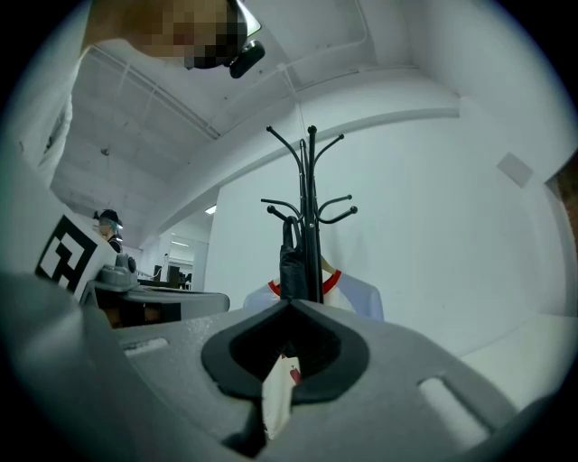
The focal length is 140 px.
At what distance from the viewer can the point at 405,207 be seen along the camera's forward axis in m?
0.536

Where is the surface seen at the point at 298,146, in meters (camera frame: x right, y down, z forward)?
(0.070, -0.670, 1.000)

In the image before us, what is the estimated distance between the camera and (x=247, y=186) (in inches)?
45.57

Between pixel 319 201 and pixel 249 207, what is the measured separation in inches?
22.00

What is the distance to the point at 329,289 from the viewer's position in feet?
1.304

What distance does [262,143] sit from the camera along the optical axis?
4.016 ft

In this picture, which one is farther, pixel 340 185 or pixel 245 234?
pixel 245 234

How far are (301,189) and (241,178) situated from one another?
1.035 m

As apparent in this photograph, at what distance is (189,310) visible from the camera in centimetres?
7.9

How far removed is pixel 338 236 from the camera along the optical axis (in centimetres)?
65.7

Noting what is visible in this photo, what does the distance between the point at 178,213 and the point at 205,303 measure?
2716 millimetres

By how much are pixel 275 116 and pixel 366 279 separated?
1.804 m

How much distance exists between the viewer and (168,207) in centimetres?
244.2

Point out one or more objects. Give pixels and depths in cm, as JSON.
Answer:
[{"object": "umbrella", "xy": [292, 263], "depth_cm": 31.7}]

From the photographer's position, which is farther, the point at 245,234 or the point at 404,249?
the point at 245,234

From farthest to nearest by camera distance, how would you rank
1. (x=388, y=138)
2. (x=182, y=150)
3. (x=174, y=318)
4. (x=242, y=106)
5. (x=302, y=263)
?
(x=182, y=150), (x=242, y=106), (x=388, y=138), (x=302, y=263), (x=174, y=318)

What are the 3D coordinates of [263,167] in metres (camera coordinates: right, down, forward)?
(-0.236, -0.553, 1.137)

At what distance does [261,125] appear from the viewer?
139.3cm
